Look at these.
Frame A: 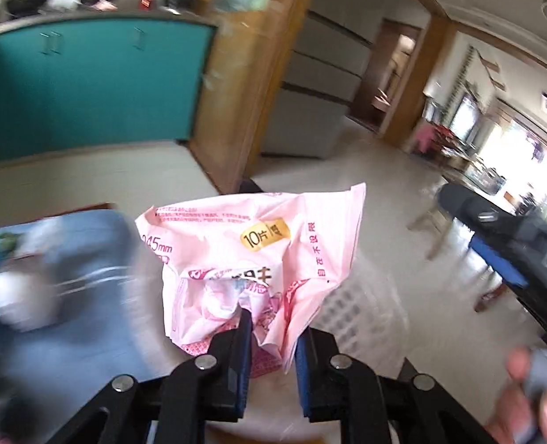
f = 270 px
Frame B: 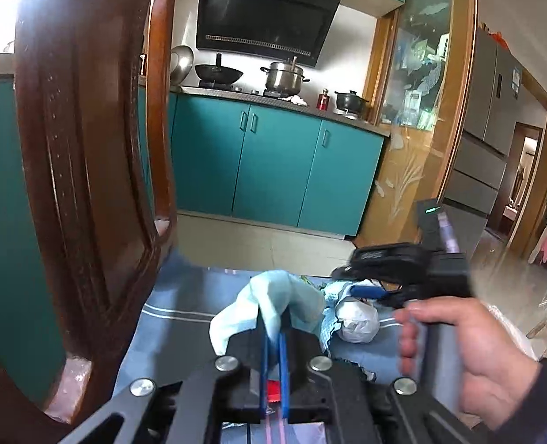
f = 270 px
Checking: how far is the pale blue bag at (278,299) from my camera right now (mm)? 104 mm.
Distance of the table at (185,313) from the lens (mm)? 356 mm.
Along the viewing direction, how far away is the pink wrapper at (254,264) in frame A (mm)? 102 mm.
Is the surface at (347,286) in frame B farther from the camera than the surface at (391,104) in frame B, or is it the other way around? The surface at (391,104) in frame B.
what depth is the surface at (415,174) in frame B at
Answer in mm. 1251 mm.
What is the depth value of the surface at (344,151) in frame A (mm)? 2468 mm.
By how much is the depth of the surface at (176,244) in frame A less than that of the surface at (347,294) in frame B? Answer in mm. 243 mm.
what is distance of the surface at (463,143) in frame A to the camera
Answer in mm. 3904 mm.
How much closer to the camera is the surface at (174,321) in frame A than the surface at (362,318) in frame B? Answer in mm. 223 mm.
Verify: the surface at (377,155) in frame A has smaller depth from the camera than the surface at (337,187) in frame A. No.
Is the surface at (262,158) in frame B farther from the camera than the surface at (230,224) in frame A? Yes.
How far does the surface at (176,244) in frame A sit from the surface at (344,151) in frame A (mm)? 2558 mm.
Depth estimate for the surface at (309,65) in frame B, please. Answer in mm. 1757 mm.
